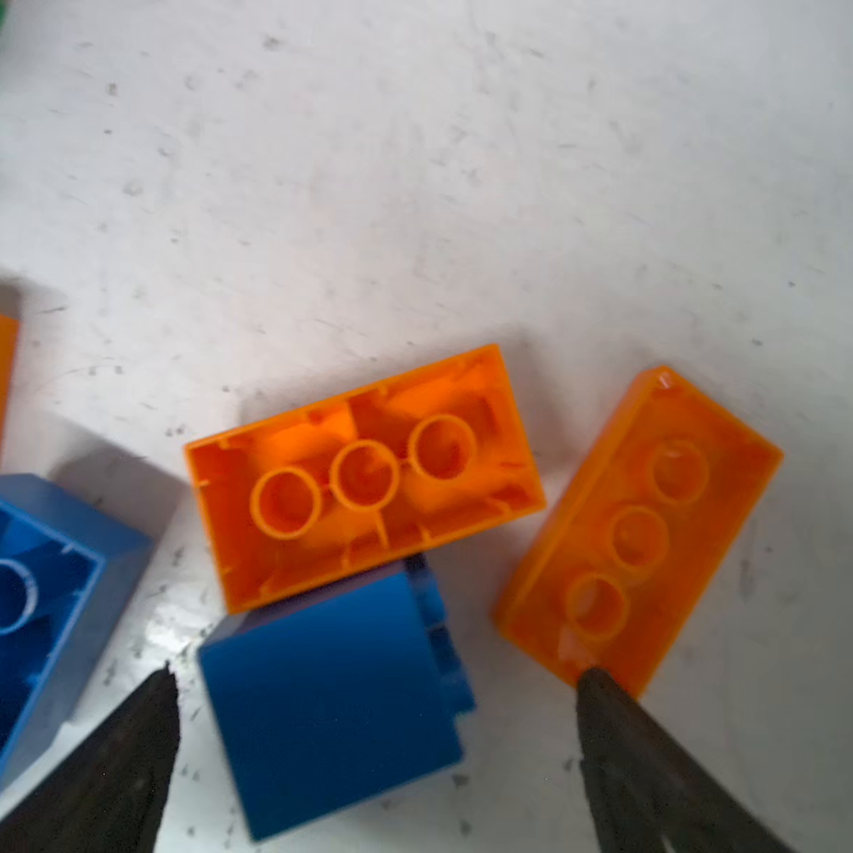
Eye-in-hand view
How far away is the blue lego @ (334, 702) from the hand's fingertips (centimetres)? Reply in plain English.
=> Distance from the claw tips to the blue lego @ (334, 702) is estimated at 1.3 centimeters.
